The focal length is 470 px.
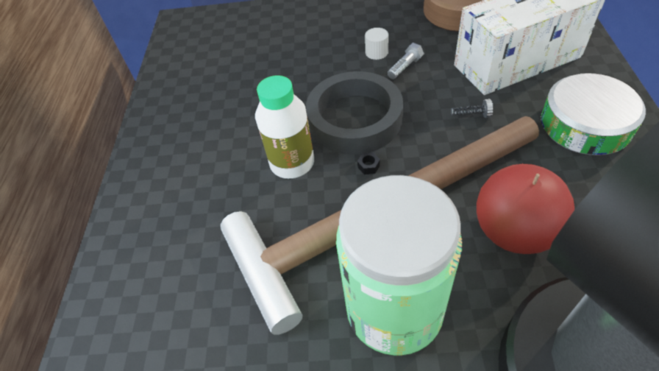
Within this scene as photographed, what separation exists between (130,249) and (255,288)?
140mm

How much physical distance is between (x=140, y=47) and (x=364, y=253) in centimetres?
215.9

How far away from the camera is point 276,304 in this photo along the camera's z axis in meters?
0.355

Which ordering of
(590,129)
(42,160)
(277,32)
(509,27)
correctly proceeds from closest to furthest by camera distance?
(590,129)
(509,27)
(42,160)
(277,32)

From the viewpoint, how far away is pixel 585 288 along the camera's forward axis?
21.0cm

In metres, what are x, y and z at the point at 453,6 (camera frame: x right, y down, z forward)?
(0.149, -0.215, 0.559)

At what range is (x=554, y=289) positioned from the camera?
334 mm

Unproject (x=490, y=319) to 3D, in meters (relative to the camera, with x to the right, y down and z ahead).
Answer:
(0.125, 0.104, 0.360)

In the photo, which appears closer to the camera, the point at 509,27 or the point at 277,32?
the point at 509,27

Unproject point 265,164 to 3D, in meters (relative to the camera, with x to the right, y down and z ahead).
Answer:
(-0.066, -0.022, 0.478)

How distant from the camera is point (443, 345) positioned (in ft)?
1.153

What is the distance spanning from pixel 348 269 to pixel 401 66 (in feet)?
1.066

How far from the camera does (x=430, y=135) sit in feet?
1.581

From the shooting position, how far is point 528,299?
1.093 feet

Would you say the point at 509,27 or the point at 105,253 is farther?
the point at 509,27

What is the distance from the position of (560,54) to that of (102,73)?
24.20 inches

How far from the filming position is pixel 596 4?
1.561 feet

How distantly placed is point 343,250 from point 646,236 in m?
0.155

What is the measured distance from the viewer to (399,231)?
265 mm

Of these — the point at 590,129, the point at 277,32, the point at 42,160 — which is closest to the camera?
the point at 590,129

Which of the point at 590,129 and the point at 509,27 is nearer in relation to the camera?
the point at 590,129

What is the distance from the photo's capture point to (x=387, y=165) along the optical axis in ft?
1.517

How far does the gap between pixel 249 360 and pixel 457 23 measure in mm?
451
